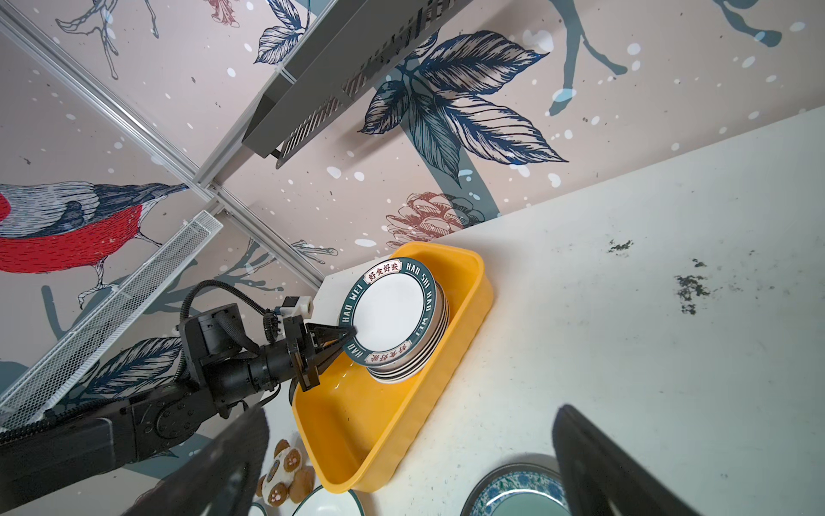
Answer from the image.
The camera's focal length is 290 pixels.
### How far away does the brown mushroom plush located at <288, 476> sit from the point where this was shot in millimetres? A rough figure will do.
458 mm

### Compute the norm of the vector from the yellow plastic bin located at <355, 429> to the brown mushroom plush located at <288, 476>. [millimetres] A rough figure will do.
126 mm

